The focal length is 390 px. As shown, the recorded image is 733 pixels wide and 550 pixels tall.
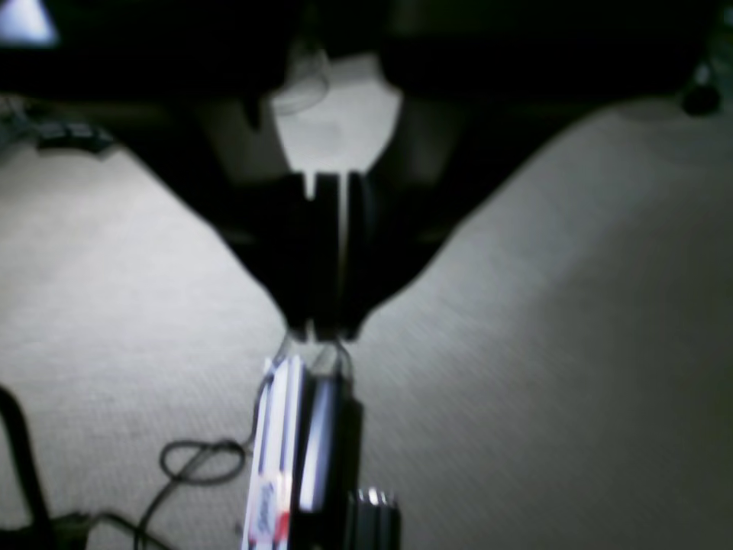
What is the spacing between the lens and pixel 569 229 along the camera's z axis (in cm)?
87.5

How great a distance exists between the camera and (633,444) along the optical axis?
0.59 meters

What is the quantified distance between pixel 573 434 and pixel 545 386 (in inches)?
2.84

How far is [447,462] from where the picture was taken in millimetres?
586

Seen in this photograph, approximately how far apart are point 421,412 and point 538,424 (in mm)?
161

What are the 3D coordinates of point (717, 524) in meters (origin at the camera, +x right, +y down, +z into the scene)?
(0.427, 0.305, 0.524)

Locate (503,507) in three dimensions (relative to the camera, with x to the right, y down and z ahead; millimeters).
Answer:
(175, 301, 550)

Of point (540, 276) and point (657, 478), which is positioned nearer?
point (657, 478)

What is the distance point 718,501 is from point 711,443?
7.6 centimetres

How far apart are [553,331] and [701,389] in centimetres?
19.3

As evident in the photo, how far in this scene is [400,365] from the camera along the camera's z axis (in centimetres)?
69.2

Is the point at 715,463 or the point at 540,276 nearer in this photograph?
the point at 715,463

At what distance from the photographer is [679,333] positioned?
2.283 ft

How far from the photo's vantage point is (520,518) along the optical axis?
21.32 inches

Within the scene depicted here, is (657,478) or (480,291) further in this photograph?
(480,291)

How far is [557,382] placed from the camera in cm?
65.4

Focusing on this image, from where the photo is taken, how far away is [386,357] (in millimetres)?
704

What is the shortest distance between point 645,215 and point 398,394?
0.64 metres

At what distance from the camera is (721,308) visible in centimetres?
71.8

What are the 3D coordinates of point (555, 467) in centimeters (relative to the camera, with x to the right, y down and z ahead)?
(25.1, 25.9, 57.7)

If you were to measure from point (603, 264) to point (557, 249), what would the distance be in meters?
0.08
